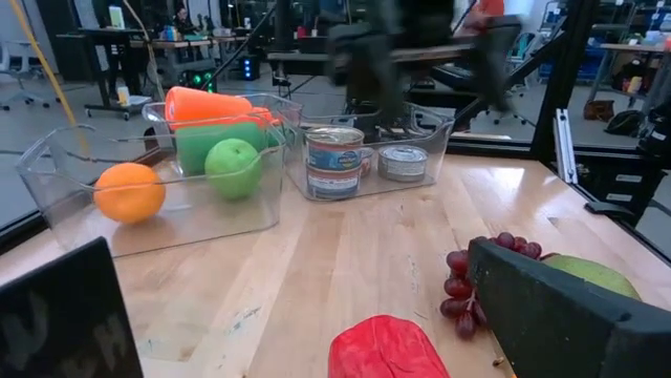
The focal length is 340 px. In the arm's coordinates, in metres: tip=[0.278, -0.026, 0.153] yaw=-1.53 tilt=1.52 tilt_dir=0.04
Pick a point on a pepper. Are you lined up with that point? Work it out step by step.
Pepper: pixel (388, 347)
Where the gripper would land if lowered vertically: below the picture
Gap right in the picture ≈ 0.024 m
Gap up in the picture ≈ 0.053 m
Picture right, in the arm's axes = (cos(yaw), sin(yaw)) = (cos(-1.53), sin(-1.53)) = (0.041, -0.999)
Picture up, in the arm's axes = (-sin(yaw), cos(yaw)) = (0.999, 0.041)
Move = gap right × picture right + gap up × picture up = 0.024 × (0.041, -0.999) + 0.053 × (0.999, 0.041) = (0.054, -0.022) m
Goal = tip + move = (0.278, -0.026) + (0.054, -0.022) = (0.332, -0.048) m
Distance to move = √(0.054² + (-0.022)²) = 0.058 m
Lined up (within 0.02 m)? 0.058 ≥ 0.02, so no
